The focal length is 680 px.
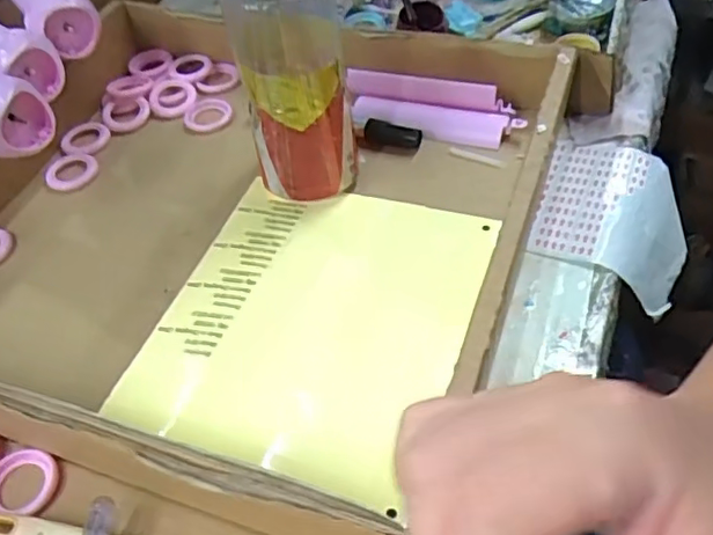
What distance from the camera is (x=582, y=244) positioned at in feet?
1.362

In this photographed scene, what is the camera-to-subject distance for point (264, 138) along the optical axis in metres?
0.414

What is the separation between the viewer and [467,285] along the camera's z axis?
0.394m

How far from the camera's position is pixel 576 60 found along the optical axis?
0.453m

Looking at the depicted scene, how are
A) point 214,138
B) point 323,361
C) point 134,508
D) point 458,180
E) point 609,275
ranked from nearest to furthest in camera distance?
point 134,508 → point 323,361 → point 609,275 → point 458,180 → point 214,138

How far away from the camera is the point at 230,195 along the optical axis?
0.463m

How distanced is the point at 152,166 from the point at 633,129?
0.347 metres

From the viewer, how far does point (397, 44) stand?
493 mm

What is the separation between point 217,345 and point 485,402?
0.220 metres

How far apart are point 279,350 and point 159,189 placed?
18.0 centimetres

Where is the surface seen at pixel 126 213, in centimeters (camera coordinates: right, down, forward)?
(-15.9, -3.7, 46.6)

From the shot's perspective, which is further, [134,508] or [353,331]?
[353,331]

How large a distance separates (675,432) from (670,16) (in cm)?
51.9

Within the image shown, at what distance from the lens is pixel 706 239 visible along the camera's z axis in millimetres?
900

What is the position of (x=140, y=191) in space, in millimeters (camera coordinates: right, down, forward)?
(-153, -54, 480)

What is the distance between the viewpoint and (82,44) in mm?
499

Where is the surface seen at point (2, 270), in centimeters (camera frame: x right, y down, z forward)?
(-22.9, 0.2, 43.8)

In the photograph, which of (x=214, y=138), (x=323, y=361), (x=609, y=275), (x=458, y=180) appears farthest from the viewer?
(x=214, y=138)

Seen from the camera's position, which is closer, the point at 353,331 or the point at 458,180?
the point at 353,331

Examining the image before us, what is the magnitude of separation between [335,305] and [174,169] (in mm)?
182

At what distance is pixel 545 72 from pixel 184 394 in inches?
12.96

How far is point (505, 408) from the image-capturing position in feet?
0.546

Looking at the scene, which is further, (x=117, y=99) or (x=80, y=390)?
(x=117, y=99)
